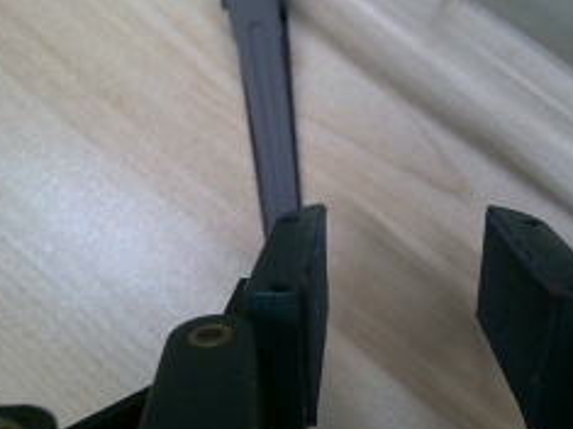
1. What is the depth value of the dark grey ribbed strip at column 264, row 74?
119 millimetres.
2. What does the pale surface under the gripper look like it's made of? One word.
Wood
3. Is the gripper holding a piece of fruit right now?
No, there's no fruit in the gripper.
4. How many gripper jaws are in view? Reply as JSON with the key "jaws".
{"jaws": 2}
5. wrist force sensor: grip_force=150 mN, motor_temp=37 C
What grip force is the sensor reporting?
The grip force reads 150 mN.
